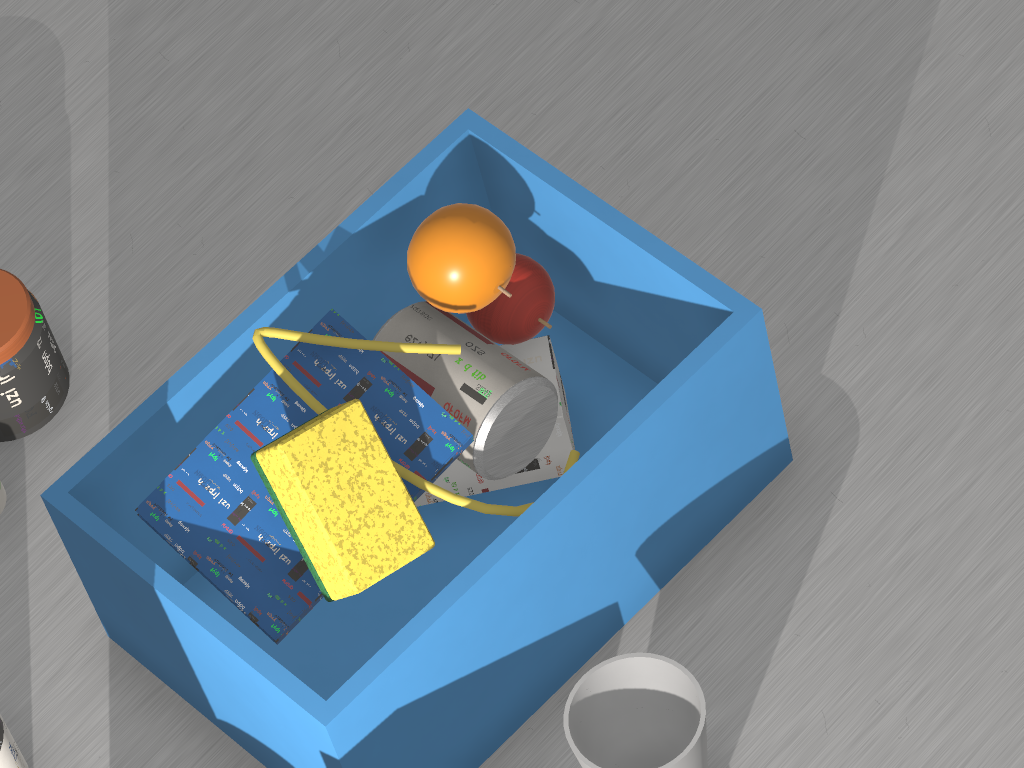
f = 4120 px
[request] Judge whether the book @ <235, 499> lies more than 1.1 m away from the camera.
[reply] yep
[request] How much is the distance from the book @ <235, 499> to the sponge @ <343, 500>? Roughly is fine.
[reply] roughly 0.1 m
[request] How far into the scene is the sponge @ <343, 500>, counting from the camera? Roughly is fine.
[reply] roughly 2.5 m
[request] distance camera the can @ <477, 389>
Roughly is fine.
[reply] roughly 2.6 m
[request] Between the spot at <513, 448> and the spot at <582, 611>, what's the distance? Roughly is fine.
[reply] roughly 0.1 m
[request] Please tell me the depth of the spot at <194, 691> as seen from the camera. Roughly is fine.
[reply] roughly 2.6 m
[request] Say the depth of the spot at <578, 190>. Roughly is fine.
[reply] roughly 2.6 m
